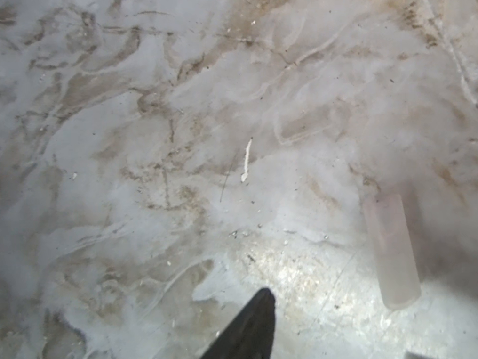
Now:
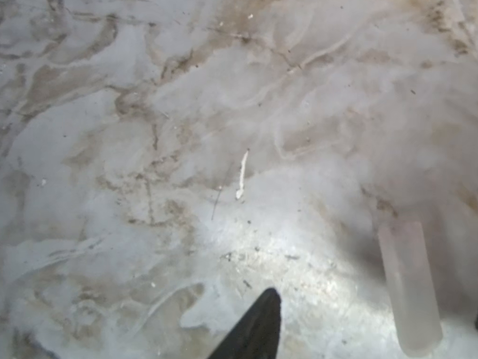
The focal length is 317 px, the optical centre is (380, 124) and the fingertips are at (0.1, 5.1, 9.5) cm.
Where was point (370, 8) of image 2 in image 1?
[354, 10]
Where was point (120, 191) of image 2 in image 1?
[141, 180]
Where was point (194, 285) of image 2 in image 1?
[204, 262]
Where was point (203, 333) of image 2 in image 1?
[213, 305]
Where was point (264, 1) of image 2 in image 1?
[264, 9]
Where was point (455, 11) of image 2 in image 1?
[425, 10]
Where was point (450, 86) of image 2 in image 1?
[423, 74]
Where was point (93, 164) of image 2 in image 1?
[118, 157]
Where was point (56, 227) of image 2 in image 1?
[84, 215]
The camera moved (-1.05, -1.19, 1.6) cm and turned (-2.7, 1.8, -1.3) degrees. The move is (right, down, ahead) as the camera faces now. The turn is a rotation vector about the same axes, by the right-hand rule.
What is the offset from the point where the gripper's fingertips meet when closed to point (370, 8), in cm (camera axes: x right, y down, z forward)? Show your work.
Match in image 1: (354, 10)
Lens distortion: small
Corrected for the turn = (354, 10) rotated by (2.7, -1.8, 1.3) degrees = (346, -8)
Disparity in x = 346 − 370 = -24 px
Pixels from centre = 346 − 380 = -34 px
Depth = (focal length × move right − pixels from centre × move ahead) ÷ disparity = (317 × (-1.05) − (-34) × 1.6) ÷ (-24) = (-332.85 − (-54.4)) ÷ (-24) = -278.45 ÷ (-24) = 11.6 cm
Right of the camera ≈ -0.3 cm
Down from the camera ≈ -4.0 cm
From the fingertips = (right, down, depth) − fingertips = (-0.3, -4.0, 11.6) − (0.1, 5.1, 9.5) = (-0.4, -9.1, 2.1) cm
Between the fingers? no
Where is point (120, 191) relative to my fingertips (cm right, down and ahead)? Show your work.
Match in image 1: (141, 180)
Lens distortion: small
Corrected for the turn = (141, 180) rotated by (2.7, -1.8, 1.3) degrees = (126, 160)
Disparity in y = 160 − 191 = -31 px
Pixels from centre = 160 − 124 = 36 px
Depth = (focal length × move down − pixels from centre × move ahead) ÷ disparity = (317 × (-1.19) − 36 × 1.6) ÷ (-31) = (-377.23 − 57.6) ÷ (-31) = -434.83 ÷ (-31) = 14.0 cm
Right of the camera ≈ -11.5 cm
Down from the camera ≈ 2.8 cm
From the fingertips = (right, down, depth) − fingertips = (-11.5, 2.8, 14.0) − (0.1, 5.1, 9.5) = (-11.6, -2.3, 4.5) cm
Between the fingers? no
